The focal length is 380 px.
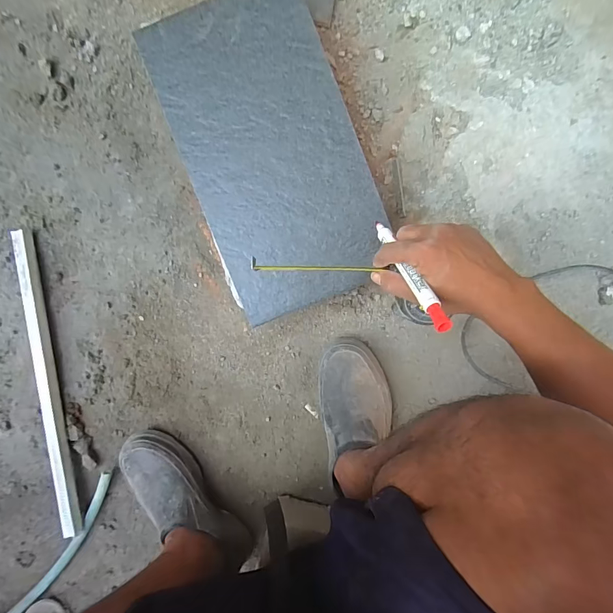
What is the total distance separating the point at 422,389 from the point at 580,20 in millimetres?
565

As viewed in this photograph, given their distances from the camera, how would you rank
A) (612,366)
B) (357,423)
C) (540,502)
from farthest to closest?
(357,423), (612,366), (540,502)

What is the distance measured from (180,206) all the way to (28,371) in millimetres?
359

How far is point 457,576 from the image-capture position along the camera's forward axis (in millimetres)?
191

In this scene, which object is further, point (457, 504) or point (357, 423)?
point (357, 423)

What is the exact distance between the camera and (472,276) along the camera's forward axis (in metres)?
0.340

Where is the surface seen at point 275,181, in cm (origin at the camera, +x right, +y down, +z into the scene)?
(-4.0, -16.0, 49.5)

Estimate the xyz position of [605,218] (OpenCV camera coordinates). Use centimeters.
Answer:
(43.7, -12.6, 55.0)

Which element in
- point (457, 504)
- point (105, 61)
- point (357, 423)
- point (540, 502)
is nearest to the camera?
point (540, 502)

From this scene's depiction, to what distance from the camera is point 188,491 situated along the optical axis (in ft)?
1.853

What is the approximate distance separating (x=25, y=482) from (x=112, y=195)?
1.634 feet

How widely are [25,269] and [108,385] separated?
219mm

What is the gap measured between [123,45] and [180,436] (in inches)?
24.23

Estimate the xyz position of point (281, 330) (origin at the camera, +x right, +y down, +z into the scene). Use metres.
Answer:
(-0.040, 0.039, 0.594)

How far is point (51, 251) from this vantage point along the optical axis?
61.0cm

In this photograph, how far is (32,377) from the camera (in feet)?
1.968

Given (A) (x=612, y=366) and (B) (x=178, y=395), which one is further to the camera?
(B) (x=178, y=395)

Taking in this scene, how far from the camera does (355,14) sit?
0.558 metres

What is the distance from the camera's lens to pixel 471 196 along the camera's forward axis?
558 mm

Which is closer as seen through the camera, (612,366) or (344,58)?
(612,366)

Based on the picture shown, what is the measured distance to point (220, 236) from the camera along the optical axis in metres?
0.497

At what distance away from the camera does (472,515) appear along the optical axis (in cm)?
19.5

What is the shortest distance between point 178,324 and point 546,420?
522 millimetres
